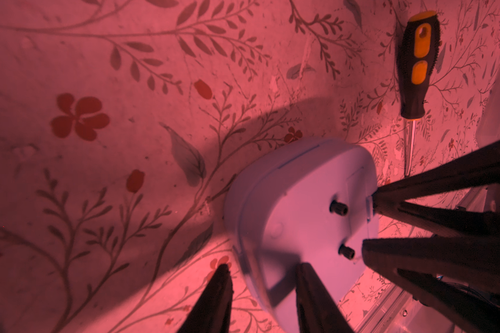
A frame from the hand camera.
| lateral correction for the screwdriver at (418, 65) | Right 13 centimeters. |
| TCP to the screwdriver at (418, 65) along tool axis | 12 centimeters. |
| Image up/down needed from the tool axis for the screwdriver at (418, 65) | Up. |
